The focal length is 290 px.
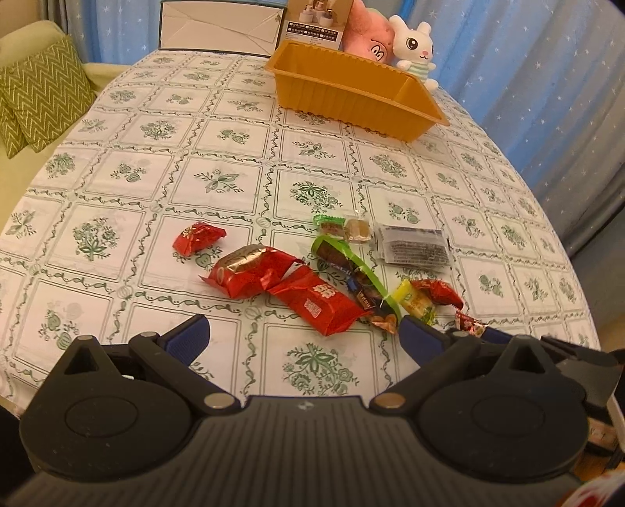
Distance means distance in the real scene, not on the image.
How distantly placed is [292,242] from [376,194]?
13.0cm

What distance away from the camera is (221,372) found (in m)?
0.18

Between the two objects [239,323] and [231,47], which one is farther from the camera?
[231,47]

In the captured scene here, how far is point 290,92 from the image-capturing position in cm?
36.8

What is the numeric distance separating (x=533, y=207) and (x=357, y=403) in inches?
22.76

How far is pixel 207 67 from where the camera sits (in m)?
0.46

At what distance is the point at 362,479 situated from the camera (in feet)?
0.12

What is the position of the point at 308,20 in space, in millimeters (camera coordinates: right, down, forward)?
(6, -491, 494)

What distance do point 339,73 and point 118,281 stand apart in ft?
1.69

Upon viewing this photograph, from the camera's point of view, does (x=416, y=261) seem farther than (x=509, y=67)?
No

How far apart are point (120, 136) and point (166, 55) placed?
0.34 meters

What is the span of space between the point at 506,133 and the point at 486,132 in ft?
0.26

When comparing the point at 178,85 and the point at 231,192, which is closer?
the point at 231,192

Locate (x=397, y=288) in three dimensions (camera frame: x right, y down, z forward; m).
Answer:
(0.083, 0.038, 0.251)

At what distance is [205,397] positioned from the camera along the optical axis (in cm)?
6.0

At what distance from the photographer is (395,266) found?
0.27 m

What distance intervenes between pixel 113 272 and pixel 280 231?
15.2 cm

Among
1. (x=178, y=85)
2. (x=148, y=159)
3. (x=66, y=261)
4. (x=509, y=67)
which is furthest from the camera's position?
(x=509, y=67)

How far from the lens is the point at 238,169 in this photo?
301 mm

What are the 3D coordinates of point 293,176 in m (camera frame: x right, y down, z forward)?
(-0.013, -0.077, 0.314)

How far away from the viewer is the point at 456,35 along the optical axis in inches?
24.31

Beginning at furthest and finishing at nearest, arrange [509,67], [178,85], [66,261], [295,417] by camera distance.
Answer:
[509,67], [178,85], [66,261], [295,417]

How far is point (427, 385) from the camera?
64 millimetres
